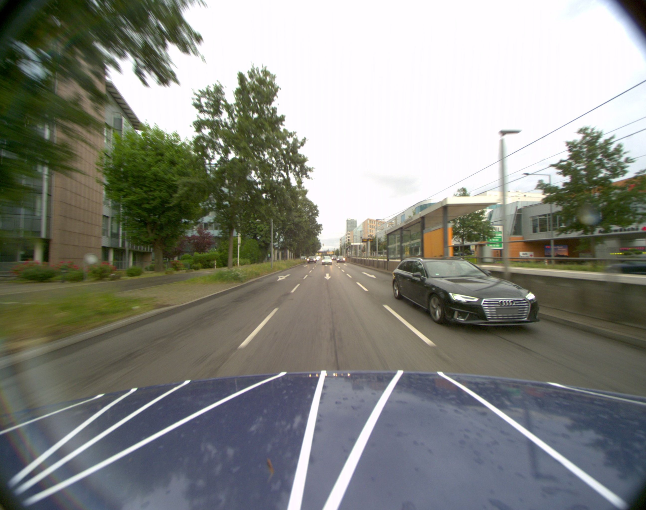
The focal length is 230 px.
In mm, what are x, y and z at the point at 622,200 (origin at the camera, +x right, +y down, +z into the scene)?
(27777, -5270, 21140)

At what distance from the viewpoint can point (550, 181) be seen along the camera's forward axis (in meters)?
26.2

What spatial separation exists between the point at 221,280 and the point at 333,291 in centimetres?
719

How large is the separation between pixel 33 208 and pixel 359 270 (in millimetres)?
21801

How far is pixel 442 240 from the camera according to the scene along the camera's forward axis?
34.5 feet

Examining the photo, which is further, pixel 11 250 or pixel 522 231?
pixel 522 231

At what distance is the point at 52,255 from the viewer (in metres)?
19.0

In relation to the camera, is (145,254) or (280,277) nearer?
(280,277)

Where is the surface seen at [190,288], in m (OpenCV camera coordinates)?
(-6.78, 1.57, 11.50)

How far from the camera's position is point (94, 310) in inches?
219

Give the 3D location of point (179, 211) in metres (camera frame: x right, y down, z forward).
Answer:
(-12.19, -3.90, 19.15)

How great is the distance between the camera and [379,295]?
9.19m

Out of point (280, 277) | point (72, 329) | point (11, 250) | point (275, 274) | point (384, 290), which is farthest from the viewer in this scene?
point (275, 274)

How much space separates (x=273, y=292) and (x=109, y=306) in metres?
5.67

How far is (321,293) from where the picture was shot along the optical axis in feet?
33.2

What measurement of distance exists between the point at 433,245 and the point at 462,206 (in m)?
2.30

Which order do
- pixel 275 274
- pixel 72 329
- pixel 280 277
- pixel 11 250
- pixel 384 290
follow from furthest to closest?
pixel 275 274
pixel 280 277
pixel 384 290
pixel 72 329
pixel 11 250

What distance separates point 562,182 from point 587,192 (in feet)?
16.9

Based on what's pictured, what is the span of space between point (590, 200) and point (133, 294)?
117 ft

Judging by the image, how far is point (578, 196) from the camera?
71.2ft

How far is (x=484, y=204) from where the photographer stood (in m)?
9.72

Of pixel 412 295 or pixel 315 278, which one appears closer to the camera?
pixel 412 295

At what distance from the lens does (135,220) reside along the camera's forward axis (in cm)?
1935
